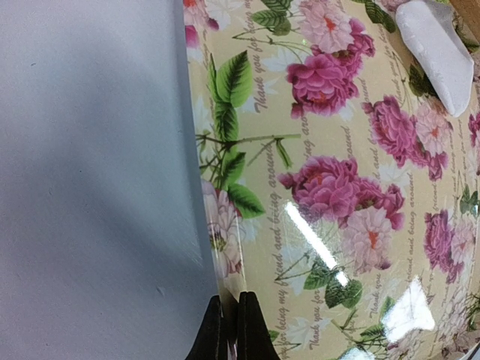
<question>Which direction and how far sideways to align the fingertips with the floral board at (x=339, y=170)?</question>
<answer>right 4.5 cm</answer>
<question>Still short of the floral board at (x=339, y=170) after the jaws advance 4.6 cm straight ahead? Answer yes or no.</question>
<answer>no</answer>
